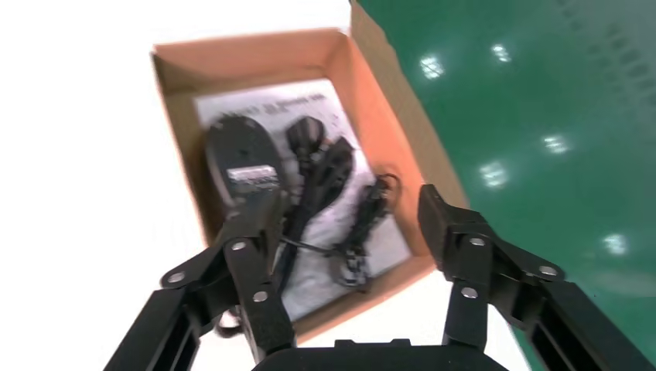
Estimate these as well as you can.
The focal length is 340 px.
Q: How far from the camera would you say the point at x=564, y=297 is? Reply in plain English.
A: I'd say 89 millimeters.
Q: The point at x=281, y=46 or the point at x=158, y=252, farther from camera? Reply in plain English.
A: Probably the point at x=281, y=46.
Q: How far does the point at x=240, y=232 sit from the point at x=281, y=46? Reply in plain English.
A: Around 241 millimeters.
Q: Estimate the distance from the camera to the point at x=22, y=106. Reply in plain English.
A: The point at x=22, y=106 sits about 249 millimeters away.
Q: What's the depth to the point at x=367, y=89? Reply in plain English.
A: About 337 millimeters from the camera.
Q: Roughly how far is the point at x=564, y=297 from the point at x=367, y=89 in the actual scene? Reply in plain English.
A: Just about 281 millimeters.
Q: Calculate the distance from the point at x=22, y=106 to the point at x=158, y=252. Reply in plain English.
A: Just about 148 millimeters.
